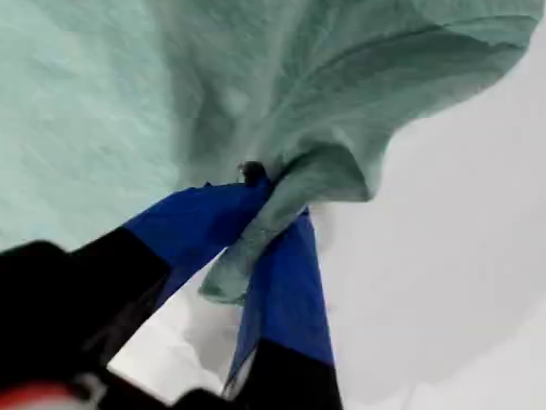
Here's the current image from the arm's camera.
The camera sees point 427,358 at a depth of 11 inches.
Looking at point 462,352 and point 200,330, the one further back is point 200,330.
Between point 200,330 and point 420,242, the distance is 6 inches.
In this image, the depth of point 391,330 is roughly 11 inches.
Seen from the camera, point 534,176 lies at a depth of 8 inches.
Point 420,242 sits 10 inches from the camera.
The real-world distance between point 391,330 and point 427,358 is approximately 1 inch.
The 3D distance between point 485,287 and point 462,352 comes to 2 inches.
